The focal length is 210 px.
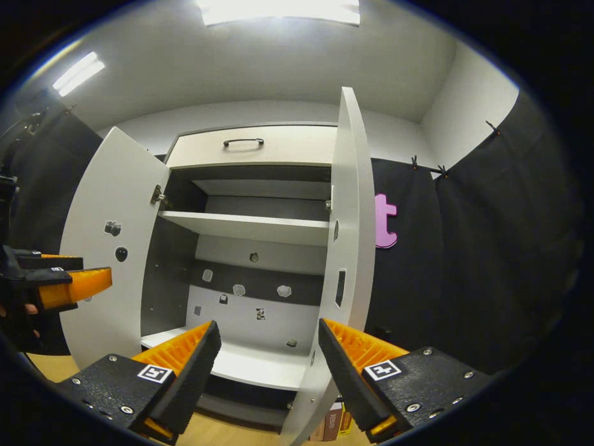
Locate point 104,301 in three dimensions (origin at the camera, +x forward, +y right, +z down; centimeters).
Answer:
(28.8, -46.2, 22.1)

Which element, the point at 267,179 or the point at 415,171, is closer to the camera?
the point at 267,179

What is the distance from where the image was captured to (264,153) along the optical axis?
0.522 m

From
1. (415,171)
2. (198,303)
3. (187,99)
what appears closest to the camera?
(198,303)

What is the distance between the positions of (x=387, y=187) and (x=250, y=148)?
0.693 metres

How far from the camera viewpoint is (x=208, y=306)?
651 mm

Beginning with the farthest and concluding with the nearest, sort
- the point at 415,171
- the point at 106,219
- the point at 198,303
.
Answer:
1. the point at 415,171
2. the point at 198,303
3. the point at 106,219

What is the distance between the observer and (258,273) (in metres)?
0.665

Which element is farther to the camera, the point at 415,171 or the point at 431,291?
the point at 415,171

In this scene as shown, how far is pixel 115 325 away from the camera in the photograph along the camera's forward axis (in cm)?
30.4

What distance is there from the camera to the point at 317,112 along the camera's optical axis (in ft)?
5.585

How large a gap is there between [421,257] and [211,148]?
0.948m

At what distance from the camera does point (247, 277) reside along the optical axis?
66.7cm

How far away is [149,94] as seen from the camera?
135.2 centimetres

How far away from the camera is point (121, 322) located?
1.071 feet

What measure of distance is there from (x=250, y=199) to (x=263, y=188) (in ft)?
0.381

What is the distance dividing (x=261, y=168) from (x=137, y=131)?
256.4cm

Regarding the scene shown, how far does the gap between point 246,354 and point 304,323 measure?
22.8 centimetres

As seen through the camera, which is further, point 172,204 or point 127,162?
point 172,204

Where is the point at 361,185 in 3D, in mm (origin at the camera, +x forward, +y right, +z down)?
(173, 59, -37)

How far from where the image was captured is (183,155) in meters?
0.566

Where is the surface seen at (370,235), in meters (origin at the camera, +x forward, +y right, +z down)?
(0.158, 0.060, 0.011)

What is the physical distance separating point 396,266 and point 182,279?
84.9 cm
